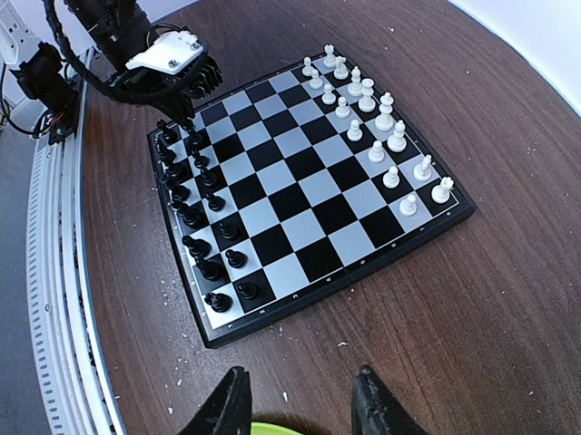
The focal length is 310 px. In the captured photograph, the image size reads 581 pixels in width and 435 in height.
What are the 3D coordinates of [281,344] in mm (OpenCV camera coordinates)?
(-12, 115, 257)

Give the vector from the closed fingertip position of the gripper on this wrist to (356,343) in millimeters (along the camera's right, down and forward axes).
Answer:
(51, 57, 156)

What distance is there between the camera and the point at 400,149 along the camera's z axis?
0.294 meters

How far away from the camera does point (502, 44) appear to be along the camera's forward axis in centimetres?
37.4

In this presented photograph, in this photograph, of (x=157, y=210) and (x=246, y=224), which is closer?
(x=246, y=224)

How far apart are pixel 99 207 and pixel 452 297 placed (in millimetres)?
423

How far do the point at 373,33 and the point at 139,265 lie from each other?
456mm

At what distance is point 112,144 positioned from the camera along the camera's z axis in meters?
0.396

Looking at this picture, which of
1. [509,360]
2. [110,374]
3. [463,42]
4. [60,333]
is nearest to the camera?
[509,360]

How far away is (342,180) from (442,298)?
0.480ft

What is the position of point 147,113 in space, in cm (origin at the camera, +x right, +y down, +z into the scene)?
(-22.0, -15.1, 40.7)

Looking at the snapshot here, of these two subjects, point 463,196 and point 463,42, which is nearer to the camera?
point 463,196

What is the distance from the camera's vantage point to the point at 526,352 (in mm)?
214

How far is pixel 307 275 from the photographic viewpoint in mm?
263

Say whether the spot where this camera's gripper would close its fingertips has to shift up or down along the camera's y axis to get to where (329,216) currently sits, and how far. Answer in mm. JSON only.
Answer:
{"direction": "up", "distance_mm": 54}

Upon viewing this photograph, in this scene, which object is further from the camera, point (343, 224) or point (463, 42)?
point (463, 42)

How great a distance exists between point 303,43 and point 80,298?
466mm

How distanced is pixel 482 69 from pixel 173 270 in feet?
1.581

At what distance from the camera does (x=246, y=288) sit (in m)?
0.259

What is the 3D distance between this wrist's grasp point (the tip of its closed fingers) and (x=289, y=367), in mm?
175

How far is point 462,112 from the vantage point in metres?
0.328

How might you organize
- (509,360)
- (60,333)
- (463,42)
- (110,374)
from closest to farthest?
(509,360), (110,374), (60,333), (463,42)

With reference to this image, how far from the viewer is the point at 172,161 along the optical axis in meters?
0.338

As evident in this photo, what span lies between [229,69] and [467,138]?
34.1cm

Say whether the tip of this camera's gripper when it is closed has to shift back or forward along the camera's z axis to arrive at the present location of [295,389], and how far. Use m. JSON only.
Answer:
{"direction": "forward", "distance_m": 0.148}

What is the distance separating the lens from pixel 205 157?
12.90 inches

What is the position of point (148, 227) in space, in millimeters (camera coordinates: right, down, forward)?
(-168, 15, 326)
